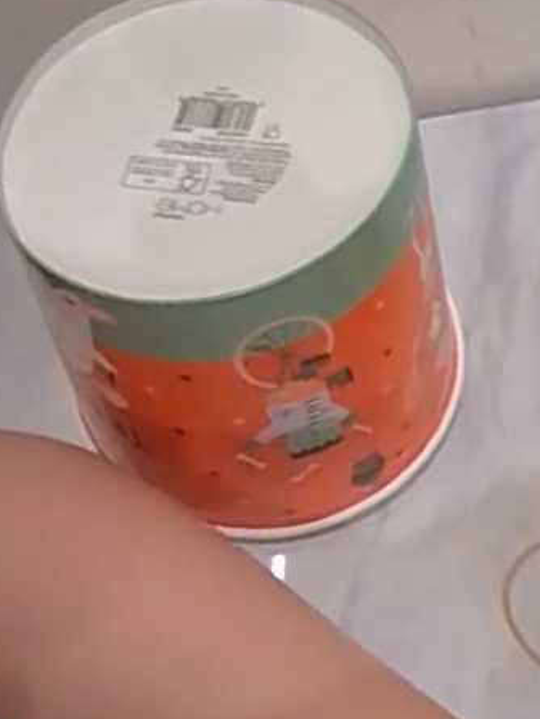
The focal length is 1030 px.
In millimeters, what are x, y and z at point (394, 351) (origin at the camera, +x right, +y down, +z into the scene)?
(42, -3, 343)

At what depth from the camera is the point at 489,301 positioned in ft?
1.46

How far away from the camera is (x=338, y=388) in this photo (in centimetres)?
33.5

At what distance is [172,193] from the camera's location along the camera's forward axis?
32.3 cm

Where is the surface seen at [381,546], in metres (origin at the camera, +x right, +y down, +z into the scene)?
(0.043, 0.072, 0.395)

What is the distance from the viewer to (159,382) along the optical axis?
1.059ft

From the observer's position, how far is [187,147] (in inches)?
13.03

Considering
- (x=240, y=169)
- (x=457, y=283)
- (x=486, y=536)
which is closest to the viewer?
(x=240, y=169)

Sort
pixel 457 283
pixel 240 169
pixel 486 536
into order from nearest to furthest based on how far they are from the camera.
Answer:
pixel 240 169, pixel 486 536, pixel 457 283

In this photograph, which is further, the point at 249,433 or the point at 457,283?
the point at 457,283

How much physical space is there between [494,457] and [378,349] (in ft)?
0.33

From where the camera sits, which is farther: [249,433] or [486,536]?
[486,536]

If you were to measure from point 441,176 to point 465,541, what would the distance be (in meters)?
0.18

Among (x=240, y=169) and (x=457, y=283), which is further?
(x=457, y=283)

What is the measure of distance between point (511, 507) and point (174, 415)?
143mm

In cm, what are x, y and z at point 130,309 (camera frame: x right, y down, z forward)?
(-3.9, -1.4, 29.6)

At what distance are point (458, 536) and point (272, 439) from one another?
95 mm

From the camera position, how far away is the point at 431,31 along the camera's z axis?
46.8 centimetres

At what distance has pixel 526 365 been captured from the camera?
42.6 cm

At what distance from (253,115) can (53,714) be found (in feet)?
0.62

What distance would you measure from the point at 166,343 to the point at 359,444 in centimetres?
9.3

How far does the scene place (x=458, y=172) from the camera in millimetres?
483

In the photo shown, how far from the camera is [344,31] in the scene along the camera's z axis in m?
0.34
